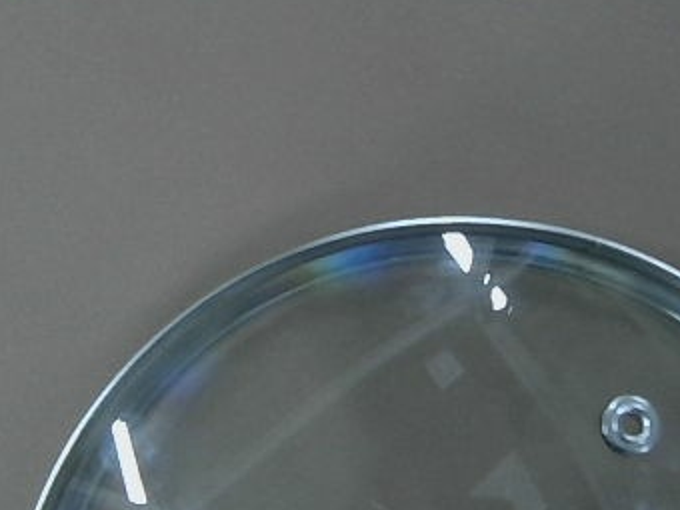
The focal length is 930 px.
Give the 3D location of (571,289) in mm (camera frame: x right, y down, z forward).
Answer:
(49, 7, 192)

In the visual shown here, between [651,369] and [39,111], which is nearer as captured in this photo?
[651,369]

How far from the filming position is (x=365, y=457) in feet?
0.645

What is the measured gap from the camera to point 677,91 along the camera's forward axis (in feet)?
0.639

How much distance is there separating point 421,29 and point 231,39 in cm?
4.2

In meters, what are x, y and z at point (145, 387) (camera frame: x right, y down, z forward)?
(-0.041, 0.028, 0.200)

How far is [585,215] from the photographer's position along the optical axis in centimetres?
19.4

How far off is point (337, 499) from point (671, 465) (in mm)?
70

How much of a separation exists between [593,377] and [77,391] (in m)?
0.110

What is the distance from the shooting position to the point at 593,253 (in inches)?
7.54

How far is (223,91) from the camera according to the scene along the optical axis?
0.673ft

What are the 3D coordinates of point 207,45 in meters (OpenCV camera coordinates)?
(-0.029, -0.046, 0.206)

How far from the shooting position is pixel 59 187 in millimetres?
208

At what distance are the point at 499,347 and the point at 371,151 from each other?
0.165 feet

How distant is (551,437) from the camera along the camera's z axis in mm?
191

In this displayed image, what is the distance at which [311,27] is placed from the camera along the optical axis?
0.204 metres

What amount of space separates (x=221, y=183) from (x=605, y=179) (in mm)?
83

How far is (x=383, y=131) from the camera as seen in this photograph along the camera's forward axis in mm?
201

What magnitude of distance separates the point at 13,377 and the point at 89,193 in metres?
0.043
